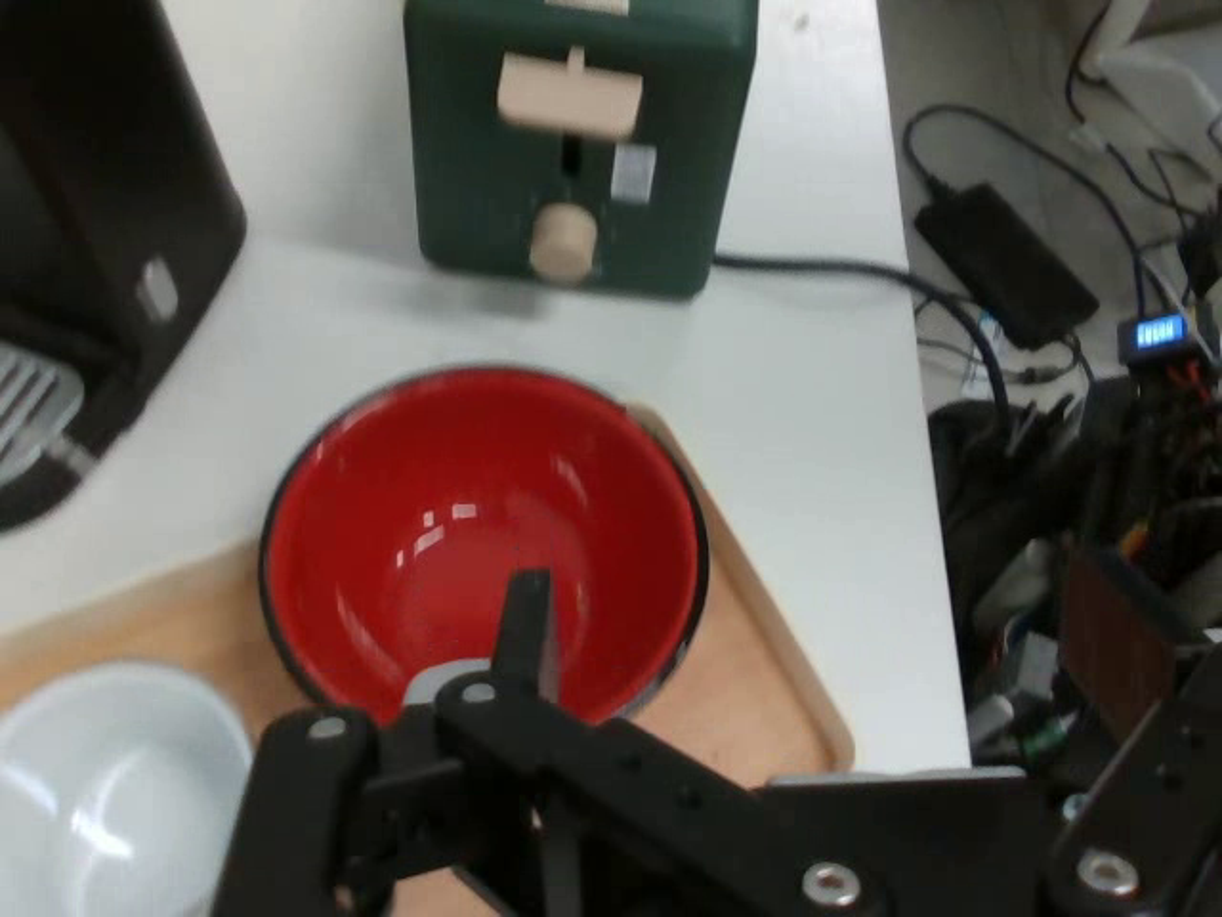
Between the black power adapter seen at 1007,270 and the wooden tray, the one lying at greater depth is the black power adapter.
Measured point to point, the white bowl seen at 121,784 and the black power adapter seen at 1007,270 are 111.0cm apart.
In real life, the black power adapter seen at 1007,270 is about 22.1cm long.
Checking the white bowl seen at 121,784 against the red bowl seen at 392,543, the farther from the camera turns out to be the red bowl.
